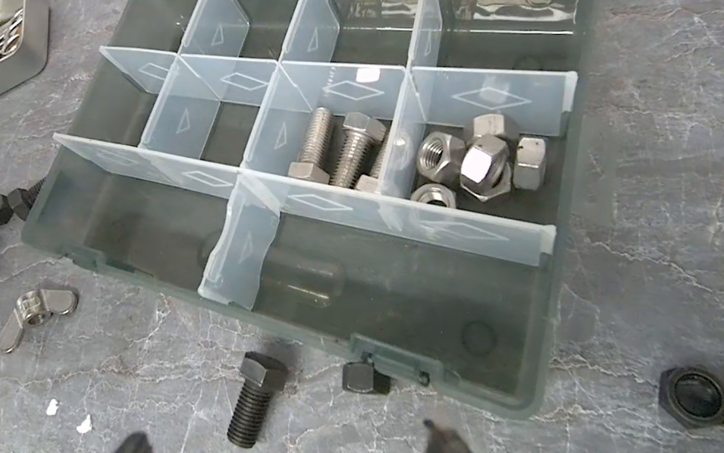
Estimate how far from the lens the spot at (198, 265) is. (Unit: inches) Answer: Roughly 12.3 in.
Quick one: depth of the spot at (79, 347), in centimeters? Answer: Depth: 31.8 cm.
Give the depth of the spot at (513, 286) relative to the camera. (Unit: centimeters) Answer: The depth is 26.2 cm.
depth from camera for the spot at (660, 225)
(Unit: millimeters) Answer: Looks like 258 mm.
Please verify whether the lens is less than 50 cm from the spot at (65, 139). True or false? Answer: True
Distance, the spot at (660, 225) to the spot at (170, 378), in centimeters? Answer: Just about 26.1 cm.
